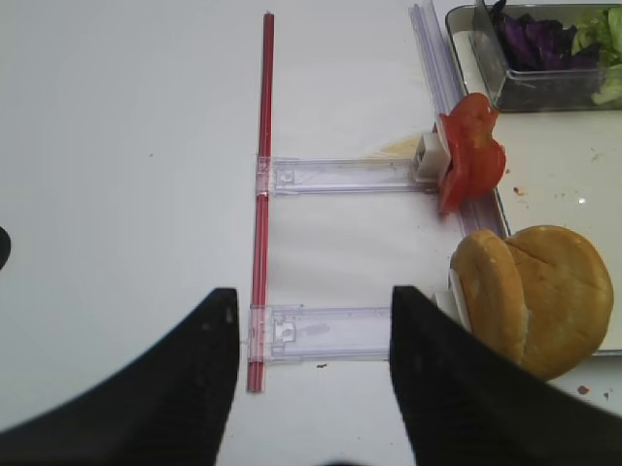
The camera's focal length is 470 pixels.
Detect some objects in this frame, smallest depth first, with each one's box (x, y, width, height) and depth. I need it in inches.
bread bun: [451, 230, 77, 133]; 10.2 in
bread bun: [505, 226, 108, 154]; 10.6 in
red strip: [247, 13, 27, 379]; 12.5 in
red tomato slice: [466, 140, 40, 60]; 13.8 in
red tomato slice: [439, 114, 29, 100]; 13.9 in
red tomato slice: [450, 93, 49, 54]; 14.9 in
white tray: [448, 20, 174, 333]; 16.1 in
clear plastic container: [471, 0, 151, 112]; 16.6 in
purple cabbage: [490, 0, 110, 71]; 17.3 in
green lettuce: [571, 10, 41, 44]; 18.0 in

